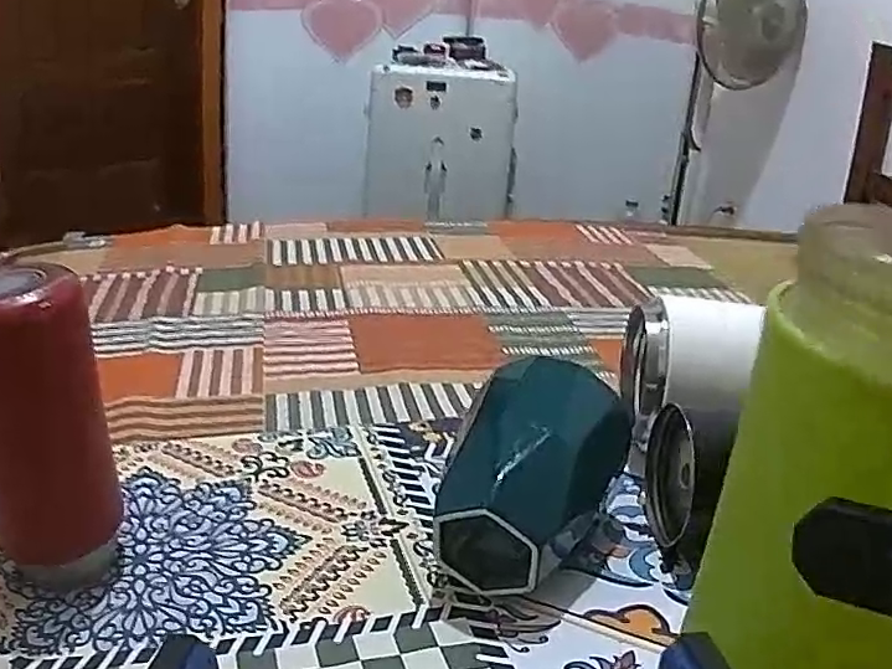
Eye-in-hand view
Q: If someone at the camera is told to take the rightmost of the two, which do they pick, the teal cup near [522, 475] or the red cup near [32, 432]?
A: the teal cup
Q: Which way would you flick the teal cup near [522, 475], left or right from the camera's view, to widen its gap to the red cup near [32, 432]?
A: right
